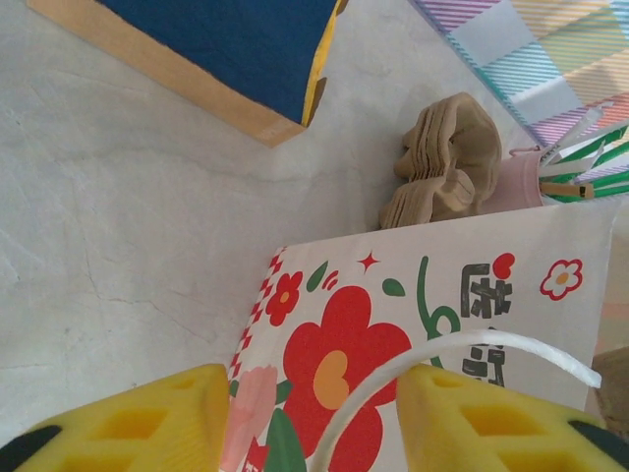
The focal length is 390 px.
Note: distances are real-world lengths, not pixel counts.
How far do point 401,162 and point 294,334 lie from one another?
269 millimetres

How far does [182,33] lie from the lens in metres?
0.29

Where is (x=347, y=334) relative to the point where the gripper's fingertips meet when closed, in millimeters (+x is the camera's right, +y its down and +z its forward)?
(21, 20, 124)

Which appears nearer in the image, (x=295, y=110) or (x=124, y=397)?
(x=124, y=397)

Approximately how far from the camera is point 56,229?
0.26 metres

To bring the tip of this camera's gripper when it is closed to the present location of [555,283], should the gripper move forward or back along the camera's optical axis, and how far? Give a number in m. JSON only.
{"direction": "forward", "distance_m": 0.046}

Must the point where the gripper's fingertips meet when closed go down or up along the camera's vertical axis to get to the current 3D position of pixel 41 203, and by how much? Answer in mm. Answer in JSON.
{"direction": "up", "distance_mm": 58}

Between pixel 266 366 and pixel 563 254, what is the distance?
7.74 inches

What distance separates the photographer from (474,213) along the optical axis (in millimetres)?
418

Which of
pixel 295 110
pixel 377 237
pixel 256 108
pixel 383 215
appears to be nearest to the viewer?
pixel 377 237

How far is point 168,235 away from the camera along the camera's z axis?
302 millimetres

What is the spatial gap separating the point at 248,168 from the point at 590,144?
35.9 cm

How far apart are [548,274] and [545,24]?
0.56m

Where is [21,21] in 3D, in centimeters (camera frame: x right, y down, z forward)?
(-19.3, -14.5, 25.7)

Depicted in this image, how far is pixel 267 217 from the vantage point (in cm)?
35.6

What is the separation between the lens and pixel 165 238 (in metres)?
0.30

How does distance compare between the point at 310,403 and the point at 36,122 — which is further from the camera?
the point at 36,122

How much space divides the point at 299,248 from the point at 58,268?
17.3cm

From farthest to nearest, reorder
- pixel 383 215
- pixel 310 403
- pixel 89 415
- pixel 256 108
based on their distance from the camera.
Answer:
pixel 383 215 → pixel 256 108 → pixel 310 403 → pixel 89 415

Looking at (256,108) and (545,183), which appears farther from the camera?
(545,183)

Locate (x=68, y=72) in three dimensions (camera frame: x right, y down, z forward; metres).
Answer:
(-0.170, -0.117, 0.270)

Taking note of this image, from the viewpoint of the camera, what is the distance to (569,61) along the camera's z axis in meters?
0.58

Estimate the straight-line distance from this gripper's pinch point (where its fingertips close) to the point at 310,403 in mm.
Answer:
134

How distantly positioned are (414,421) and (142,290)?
255 millimetres

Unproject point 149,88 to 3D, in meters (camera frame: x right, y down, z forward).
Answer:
(-0.126, -0.118, 0.303)

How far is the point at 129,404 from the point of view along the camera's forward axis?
0.07 meters

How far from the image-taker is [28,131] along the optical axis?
25.4 cm
